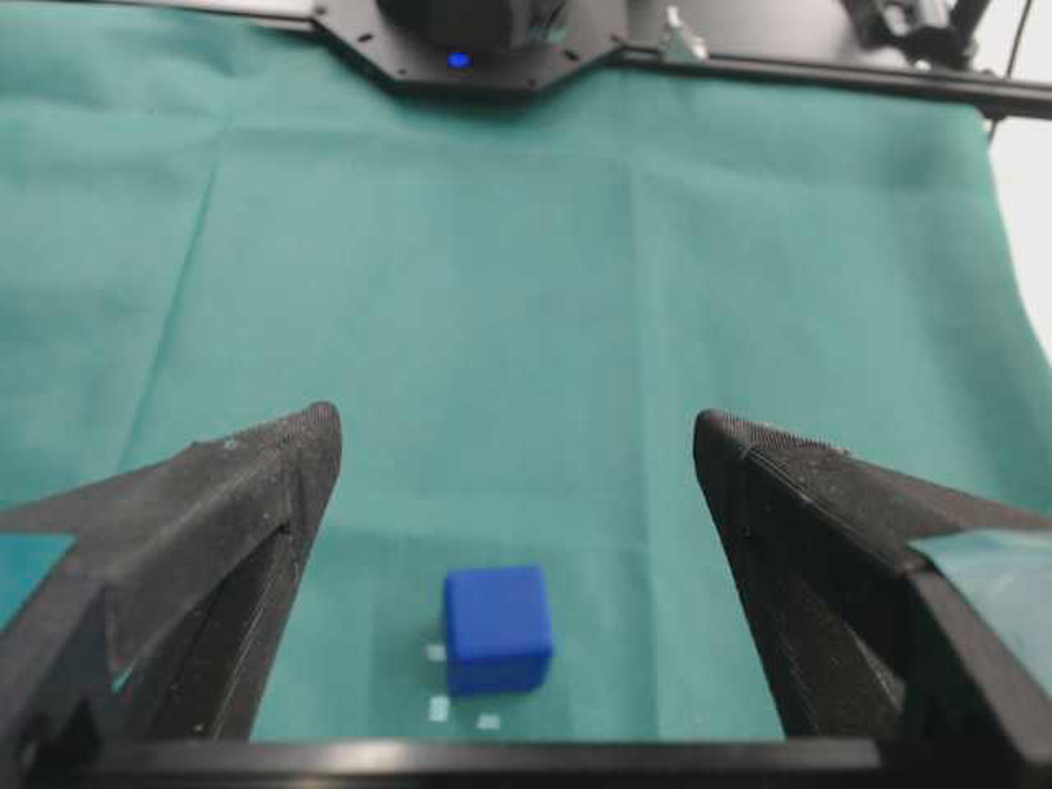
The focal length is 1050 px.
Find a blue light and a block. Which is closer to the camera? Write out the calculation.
Blue light: at (457, 61), depth ≈ 63.0 cm
Block: at (497, 628), depth ≈ 39.4 cm
Depths: 39.4 < 63.0
Answer: block
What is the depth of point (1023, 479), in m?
0.509
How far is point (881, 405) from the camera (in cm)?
52.9
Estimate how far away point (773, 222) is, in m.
0.601
